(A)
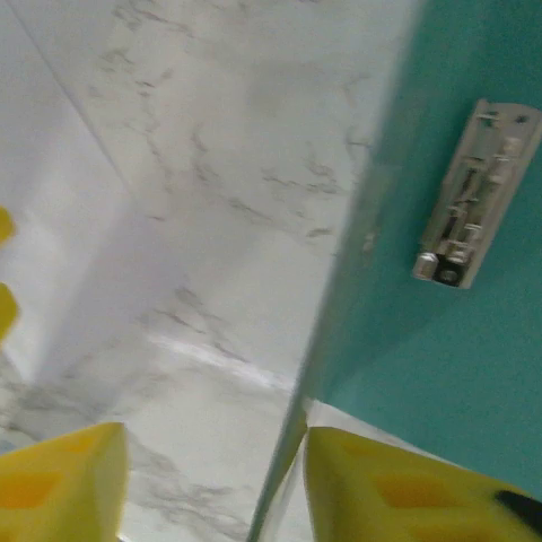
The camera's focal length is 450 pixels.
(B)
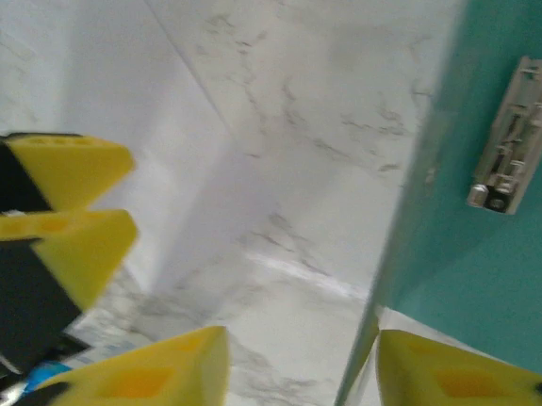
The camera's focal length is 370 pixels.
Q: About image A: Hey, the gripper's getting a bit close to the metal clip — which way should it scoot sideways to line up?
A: right
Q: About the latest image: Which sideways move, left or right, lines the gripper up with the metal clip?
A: right
